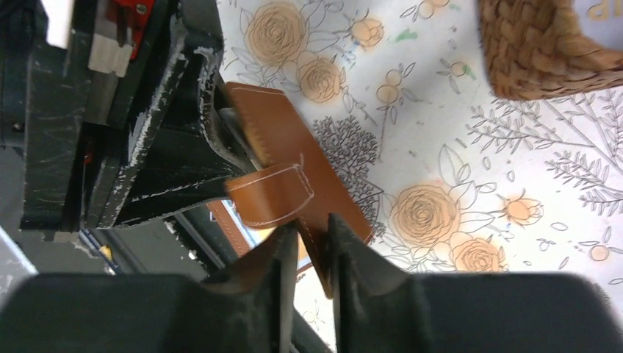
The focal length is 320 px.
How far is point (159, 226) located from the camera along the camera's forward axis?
0.761 ft

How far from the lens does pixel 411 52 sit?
7.35 inches

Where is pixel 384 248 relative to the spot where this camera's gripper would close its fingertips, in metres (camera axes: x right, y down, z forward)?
(0.045, 0.025, 0.053)

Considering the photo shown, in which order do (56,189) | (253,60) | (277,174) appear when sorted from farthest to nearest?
(253,60), (277,174), (56,189)

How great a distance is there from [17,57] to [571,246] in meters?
0.25

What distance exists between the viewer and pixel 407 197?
0.644ft

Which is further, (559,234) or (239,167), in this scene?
(559,234)

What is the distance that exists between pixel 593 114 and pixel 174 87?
0.690 feet

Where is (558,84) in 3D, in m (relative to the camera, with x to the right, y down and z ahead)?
(0.103, -0.040, 0.133)

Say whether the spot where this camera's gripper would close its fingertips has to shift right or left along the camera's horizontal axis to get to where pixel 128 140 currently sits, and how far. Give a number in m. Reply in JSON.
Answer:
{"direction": "left", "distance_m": 0.056}

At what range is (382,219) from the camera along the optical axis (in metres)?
0.20

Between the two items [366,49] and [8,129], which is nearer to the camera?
[8,129]

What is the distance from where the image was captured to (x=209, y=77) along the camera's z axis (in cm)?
7.9

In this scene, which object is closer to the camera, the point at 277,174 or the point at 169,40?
the point at 169,40

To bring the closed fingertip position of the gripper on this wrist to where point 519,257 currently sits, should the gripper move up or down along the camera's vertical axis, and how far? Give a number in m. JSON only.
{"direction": "down", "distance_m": 0.028}

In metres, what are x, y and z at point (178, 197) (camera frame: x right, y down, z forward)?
(-0.064, 0.008, 0.149)

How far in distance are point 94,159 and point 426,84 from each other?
169mm

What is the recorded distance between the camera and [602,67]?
104 mm

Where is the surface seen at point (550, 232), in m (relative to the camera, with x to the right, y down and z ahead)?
(0.137, 0.031, 0.183)

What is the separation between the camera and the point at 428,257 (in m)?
0.20

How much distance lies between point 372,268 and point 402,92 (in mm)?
138

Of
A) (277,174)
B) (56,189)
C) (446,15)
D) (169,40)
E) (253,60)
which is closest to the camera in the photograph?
(169,40)

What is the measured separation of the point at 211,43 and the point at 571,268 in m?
0.22

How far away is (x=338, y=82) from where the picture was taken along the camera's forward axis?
19.7 centimetres

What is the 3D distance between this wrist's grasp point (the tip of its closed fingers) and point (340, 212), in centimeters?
2.0

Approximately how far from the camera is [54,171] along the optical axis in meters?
0.09

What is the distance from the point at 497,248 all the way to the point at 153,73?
19.8 centimetres
